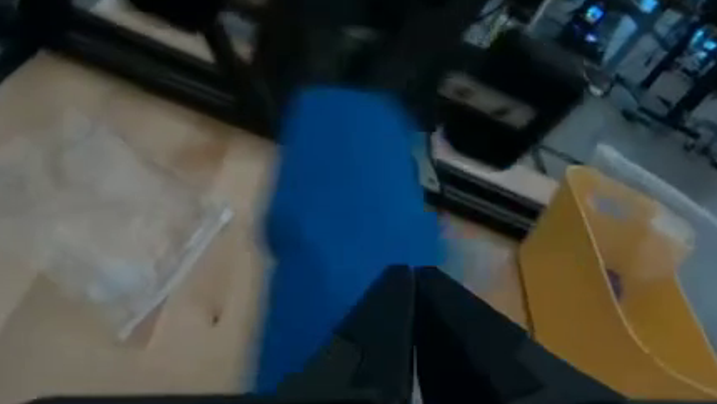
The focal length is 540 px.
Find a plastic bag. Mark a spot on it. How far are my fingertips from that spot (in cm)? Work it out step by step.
Where the fingertips would meet: pixel (414, 286), depth ≈ 10.9 cm
Plastic bag: pixel (80, 207), depth ≈ 42.0 cm
Ahead = object depth - fingertip depth = 42.0 - 10.9 = 31.1 cm
Right of the fingertips ≈ -23.0 cm
Down from the fingertips ≈ -0.8 cm
Straight-line distance = sqrt(ahead^2 + right^2 + down^2) = sqrt(31.1^2 + (-23.0)^2 + (-0.8)^2) = 38.7 cm
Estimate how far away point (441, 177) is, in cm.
65.8
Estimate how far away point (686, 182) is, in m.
3.54
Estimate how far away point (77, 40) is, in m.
0.54
